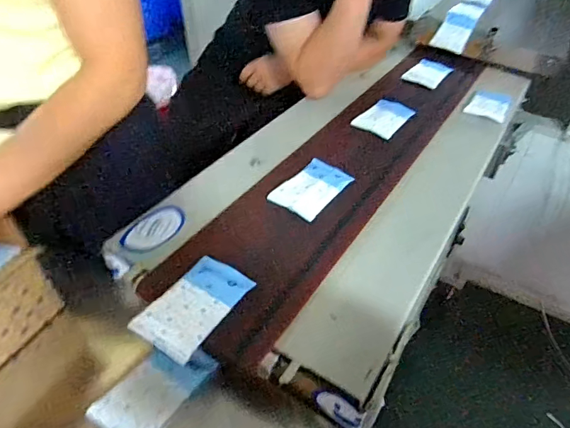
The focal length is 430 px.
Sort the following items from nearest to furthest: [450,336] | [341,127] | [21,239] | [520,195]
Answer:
1. [21,239]
2. [341,127]
3. [520,195]
4. [450,336]

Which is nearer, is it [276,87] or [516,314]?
[276,87]

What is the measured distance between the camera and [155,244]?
25.65 inches

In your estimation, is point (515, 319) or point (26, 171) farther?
point (515, 319)

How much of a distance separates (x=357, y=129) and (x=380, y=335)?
1.516 ft

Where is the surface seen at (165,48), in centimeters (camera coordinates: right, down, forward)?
(-44.4, -63.4, 168.9)

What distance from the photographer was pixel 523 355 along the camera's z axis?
1.37 metres

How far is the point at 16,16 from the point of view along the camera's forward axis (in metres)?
0.50

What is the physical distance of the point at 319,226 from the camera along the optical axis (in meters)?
0.66

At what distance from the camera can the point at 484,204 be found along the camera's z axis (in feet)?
5.04

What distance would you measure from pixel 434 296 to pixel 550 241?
453mm

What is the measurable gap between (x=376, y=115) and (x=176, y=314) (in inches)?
22.40

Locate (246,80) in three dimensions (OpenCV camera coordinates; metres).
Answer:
(-0.087, -0.326, 1.049)

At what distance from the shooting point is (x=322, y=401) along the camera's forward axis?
532 millimetres

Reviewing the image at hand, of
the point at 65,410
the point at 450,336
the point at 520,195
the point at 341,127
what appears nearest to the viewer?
the point at 65,410

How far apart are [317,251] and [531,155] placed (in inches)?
36.96

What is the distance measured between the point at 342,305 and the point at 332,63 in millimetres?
566

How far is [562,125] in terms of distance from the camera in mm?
1131

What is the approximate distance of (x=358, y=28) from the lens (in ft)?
2.75

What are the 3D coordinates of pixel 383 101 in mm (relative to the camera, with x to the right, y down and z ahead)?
(218, -246, 906)

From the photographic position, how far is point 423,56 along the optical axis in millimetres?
1078

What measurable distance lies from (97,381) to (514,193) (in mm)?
1305

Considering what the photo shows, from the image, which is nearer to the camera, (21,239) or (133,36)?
(133,36)
